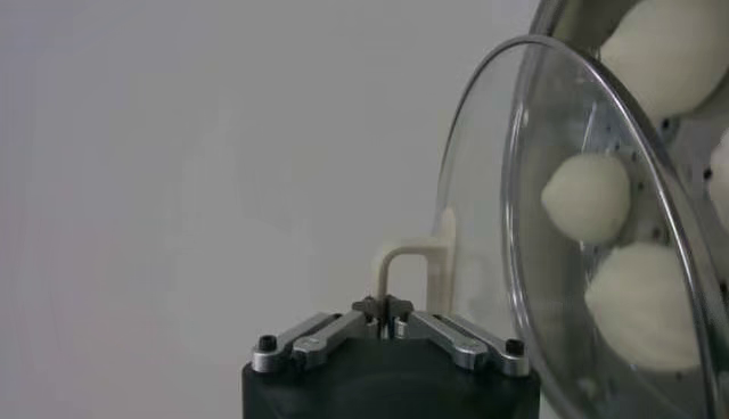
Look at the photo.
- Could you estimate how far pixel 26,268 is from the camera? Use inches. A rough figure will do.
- around 22 inches
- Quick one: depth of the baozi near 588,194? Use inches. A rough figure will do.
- around 11 inches
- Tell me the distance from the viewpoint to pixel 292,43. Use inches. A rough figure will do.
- around 20 inches
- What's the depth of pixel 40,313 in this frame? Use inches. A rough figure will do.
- around 23 inches
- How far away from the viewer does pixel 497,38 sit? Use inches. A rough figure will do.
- around 19 inches
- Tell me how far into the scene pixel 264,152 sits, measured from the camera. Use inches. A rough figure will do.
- around 21 inches
